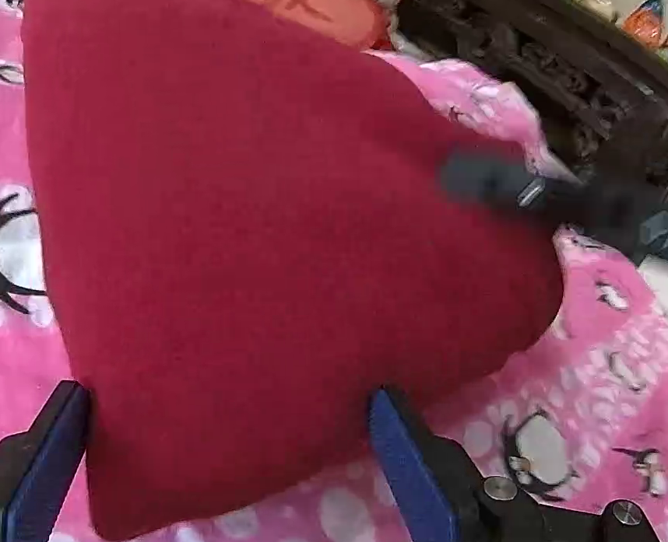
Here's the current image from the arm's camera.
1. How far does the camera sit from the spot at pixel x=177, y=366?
about 11 centimeters
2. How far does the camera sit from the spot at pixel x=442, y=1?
about 112 centimeters
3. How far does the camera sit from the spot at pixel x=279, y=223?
about 13 centimeters
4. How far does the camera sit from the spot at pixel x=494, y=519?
about 7 centimeters
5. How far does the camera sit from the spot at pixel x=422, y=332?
about 15 centimeters
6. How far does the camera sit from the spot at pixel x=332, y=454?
about 13 centimeters
